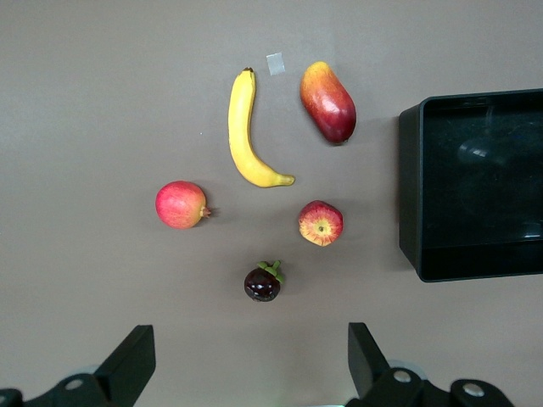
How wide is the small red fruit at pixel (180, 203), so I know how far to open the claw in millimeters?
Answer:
79 mm.
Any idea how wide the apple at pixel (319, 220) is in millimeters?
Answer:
71 mm.
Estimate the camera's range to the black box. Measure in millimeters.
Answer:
530 mm.
